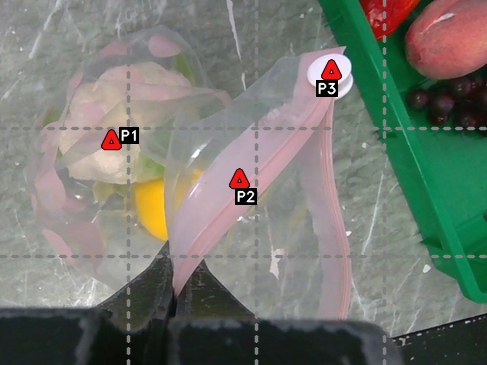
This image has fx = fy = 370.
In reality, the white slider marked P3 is 16 mm wide.
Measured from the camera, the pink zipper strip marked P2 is 105 mm away.
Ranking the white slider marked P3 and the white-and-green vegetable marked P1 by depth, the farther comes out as the white-and-green vegetable.
